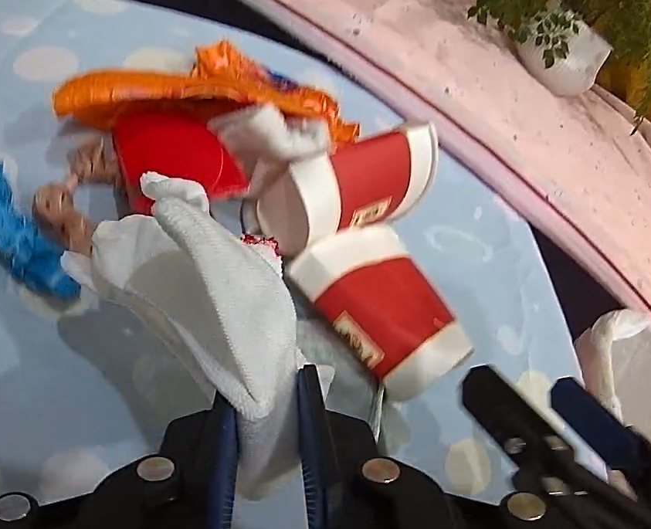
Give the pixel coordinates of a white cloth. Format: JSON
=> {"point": [205, 302]}
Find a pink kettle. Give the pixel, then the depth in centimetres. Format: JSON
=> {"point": null, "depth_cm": null}
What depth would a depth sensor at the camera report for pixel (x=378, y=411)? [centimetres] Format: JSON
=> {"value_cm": 22}
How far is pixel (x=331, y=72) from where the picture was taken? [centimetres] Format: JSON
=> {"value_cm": 42}
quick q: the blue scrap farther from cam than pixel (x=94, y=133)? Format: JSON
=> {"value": false}
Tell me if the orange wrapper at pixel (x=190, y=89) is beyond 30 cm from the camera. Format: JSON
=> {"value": false}
